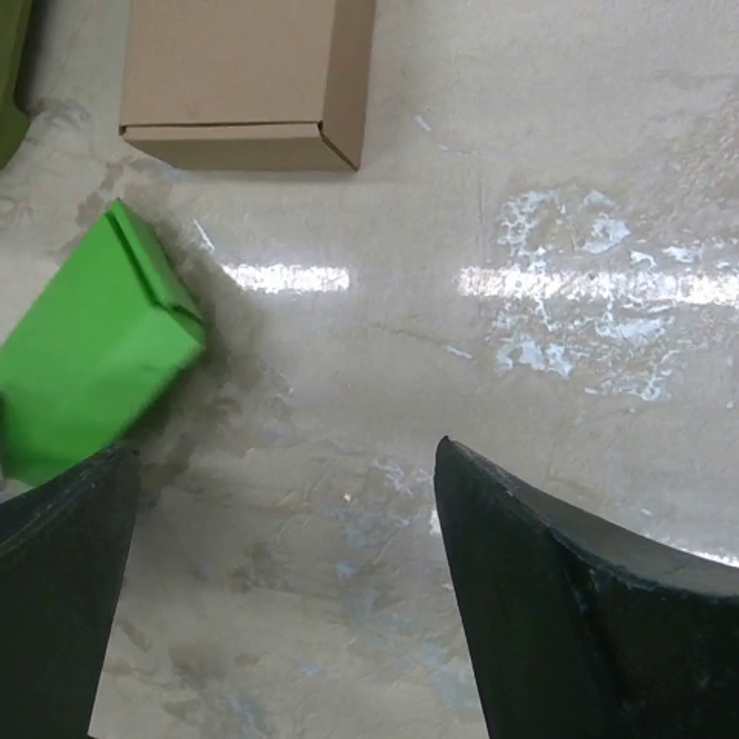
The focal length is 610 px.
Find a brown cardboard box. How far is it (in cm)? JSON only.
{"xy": [234, 83], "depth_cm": 23.2}
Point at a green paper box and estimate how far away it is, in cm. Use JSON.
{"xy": [103, 339], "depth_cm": 27.1}
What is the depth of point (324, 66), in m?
0.219
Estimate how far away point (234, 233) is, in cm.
29.2
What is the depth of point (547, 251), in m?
0.242
